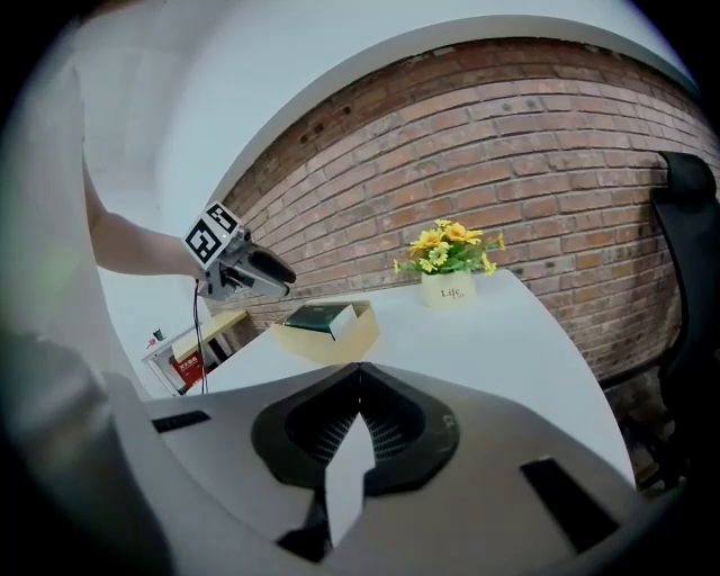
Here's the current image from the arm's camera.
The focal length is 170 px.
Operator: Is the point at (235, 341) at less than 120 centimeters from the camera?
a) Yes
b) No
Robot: b
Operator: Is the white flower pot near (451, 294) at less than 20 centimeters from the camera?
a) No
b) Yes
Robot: a
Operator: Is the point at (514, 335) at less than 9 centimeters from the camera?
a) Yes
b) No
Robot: b
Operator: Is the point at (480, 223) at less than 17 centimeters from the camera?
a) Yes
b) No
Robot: b
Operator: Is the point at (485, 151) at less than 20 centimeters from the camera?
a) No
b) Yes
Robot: a
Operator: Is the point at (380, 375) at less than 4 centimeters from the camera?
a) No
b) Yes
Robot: a
